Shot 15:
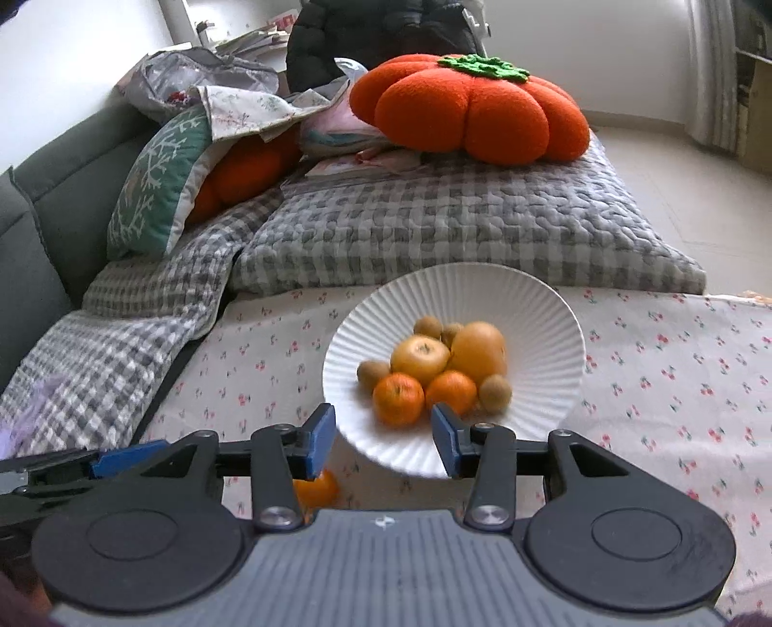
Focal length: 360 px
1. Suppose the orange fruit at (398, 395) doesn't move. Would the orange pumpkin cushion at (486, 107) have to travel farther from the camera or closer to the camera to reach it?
Closer.
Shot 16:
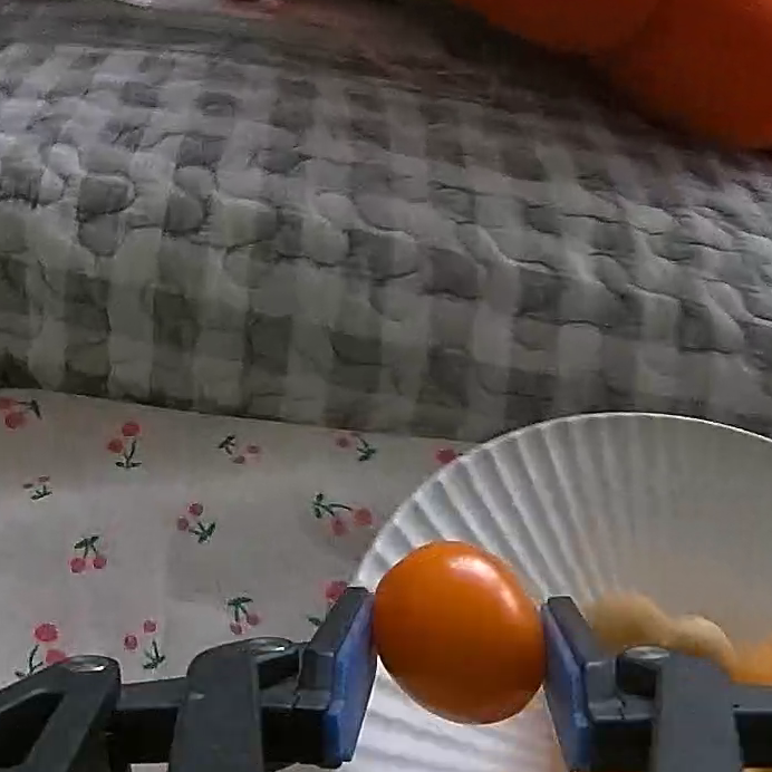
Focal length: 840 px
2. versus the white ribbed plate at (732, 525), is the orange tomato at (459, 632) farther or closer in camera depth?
Closer.
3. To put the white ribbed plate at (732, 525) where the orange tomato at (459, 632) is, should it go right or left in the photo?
Left.
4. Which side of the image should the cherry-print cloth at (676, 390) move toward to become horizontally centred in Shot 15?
Left.
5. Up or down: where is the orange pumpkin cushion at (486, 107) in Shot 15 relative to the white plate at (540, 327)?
Up.
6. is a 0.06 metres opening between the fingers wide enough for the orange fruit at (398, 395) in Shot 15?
Yes.
